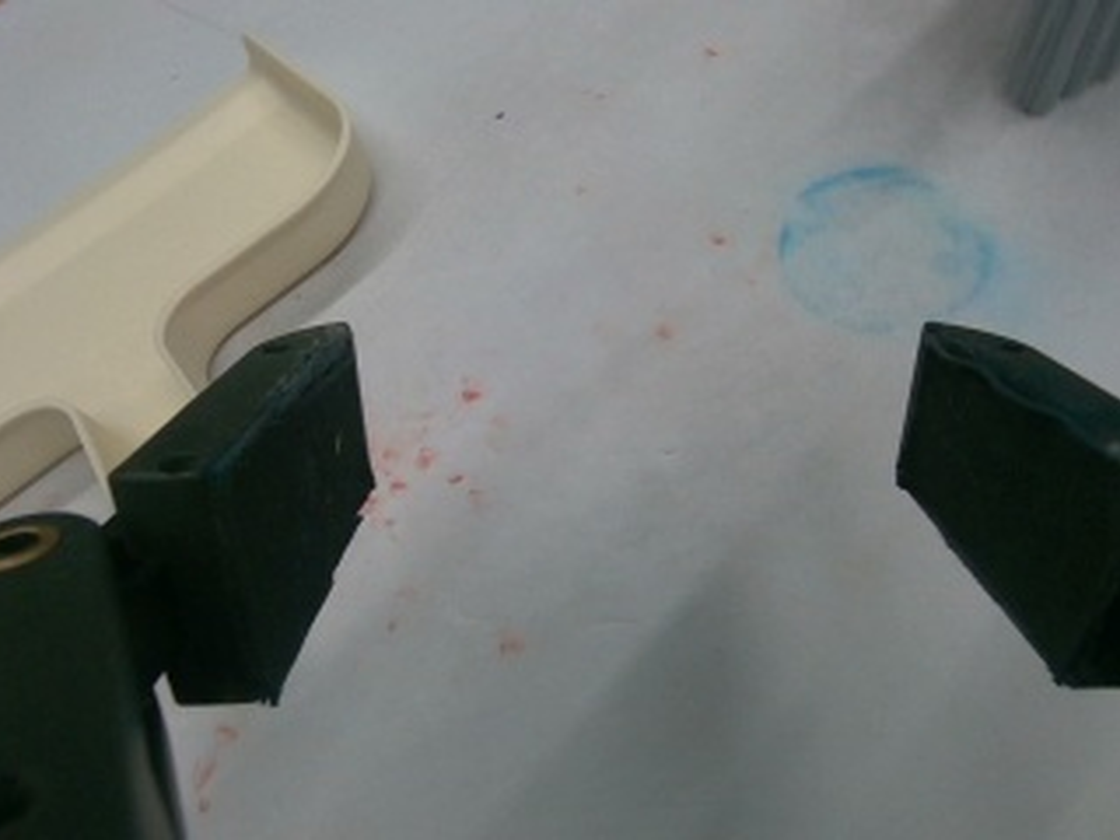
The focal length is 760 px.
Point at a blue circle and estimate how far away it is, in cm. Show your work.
Location: (883, 250)
Edge pixels: (790, 276), (962, 219)
Span in the image = √((962 - 790)² + (276 - 219)²) = 181 px
Real span ≈ 4.1 cm
Distance = focal length · real span / span in the image = 760 · 4.1 / 181 = 17.2 cm
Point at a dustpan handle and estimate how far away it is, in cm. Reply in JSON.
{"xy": [47, 330], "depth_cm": 21.6}
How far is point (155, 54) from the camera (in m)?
0.285
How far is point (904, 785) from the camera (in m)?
0.118
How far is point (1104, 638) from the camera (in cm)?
7.7
